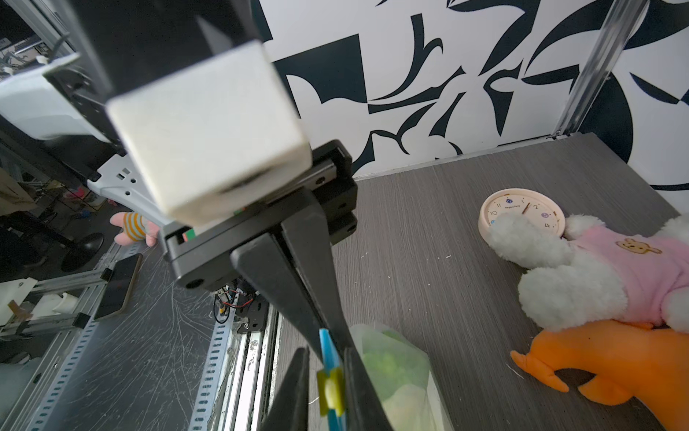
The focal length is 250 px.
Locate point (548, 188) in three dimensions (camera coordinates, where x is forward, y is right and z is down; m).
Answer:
(0.516, 0.408, -0.050)

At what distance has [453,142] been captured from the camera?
2.165 feet

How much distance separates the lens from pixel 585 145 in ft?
1.837

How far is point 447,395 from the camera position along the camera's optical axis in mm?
356

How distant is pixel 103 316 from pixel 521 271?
88.4 centimetres

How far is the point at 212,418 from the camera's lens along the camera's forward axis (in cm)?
40.0

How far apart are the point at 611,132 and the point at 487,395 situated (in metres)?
0.554

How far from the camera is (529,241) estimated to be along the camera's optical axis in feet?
1.211

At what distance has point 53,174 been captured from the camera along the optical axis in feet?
1.065

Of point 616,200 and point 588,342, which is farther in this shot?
point 616,200

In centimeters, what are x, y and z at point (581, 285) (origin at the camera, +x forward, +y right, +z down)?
(30.7, 28.2, 7.8)

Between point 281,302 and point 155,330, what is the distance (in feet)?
1.970

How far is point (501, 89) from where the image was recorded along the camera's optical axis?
0.570 meters

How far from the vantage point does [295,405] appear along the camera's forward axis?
64mm

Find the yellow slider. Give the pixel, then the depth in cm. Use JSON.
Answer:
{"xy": [331, 389], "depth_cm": 8.9}

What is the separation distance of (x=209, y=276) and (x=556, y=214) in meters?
0.535

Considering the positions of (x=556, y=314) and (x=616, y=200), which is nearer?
(x=556, y=314)

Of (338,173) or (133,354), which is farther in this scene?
(133,354)
